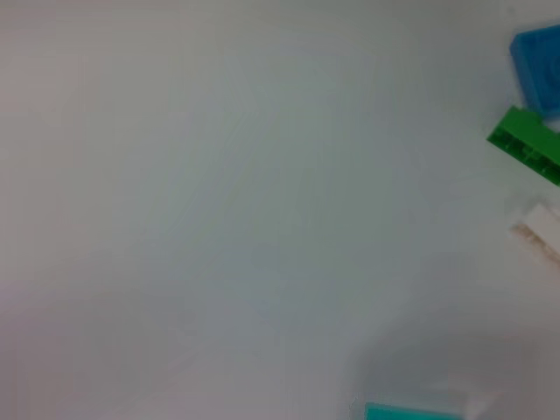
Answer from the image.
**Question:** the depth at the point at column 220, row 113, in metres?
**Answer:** 0.220 metres

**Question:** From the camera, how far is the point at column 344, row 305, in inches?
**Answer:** 7.9 inches

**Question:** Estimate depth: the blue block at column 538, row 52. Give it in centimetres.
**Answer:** 20.2 centimetres

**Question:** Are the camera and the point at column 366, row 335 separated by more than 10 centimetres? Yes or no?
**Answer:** yes

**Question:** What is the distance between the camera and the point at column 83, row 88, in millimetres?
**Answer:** 228 millimetres

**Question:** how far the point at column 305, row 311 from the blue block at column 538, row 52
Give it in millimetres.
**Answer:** 132 millimetres

